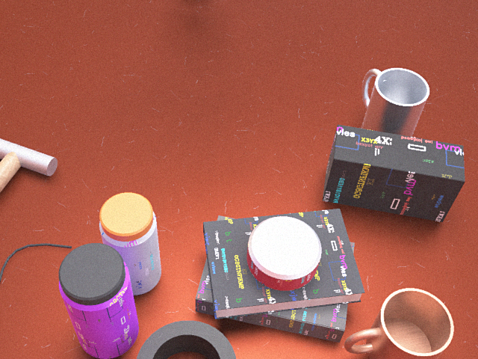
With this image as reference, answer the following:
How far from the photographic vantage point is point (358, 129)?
32.56 inches

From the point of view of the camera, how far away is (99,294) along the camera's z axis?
60.1 cm

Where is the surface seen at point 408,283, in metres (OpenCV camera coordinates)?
(0.218, 0.134, 0.794)

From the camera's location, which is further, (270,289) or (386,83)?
(386,83)

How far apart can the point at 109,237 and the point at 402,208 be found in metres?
0.404

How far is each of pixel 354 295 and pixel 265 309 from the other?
0.105 m

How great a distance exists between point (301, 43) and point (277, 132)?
8.42 inches

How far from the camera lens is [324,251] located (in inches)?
29.49

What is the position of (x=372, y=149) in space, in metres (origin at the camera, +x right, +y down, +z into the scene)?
(0.174, -0.039, 0.807)

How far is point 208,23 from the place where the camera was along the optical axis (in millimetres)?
1092

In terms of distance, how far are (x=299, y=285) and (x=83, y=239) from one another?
0.296 metres

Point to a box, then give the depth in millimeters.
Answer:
[393, 173], 794 millimeters

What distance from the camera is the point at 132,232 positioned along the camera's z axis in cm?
65.9

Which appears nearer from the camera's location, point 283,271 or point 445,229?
point 283,271

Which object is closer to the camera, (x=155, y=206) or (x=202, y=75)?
(x=155, y=206)

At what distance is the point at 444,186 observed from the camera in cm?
79.6

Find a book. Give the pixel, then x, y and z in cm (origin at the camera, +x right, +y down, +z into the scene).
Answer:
(261, 299), at (2.5, 13.7, 70.6)

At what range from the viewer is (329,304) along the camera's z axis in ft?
2.400

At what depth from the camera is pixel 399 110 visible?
842mm
